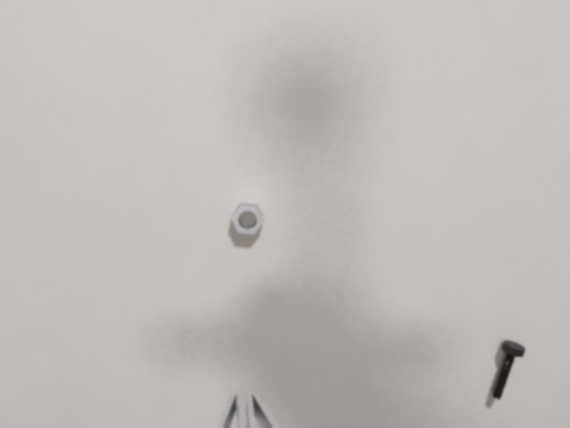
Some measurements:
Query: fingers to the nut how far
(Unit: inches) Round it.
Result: About 4 in from the nut.
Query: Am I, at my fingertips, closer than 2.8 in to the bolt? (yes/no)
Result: No
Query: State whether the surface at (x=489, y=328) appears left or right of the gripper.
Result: Right!
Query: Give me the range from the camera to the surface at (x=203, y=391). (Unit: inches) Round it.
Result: It's about 11 in away.
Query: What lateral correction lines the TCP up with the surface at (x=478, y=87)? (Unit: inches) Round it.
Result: My estimate is 4 in right.
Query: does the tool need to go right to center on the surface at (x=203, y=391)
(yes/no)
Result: No
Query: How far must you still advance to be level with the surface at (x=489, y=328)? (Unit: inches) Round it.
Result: Approx. 4 in.
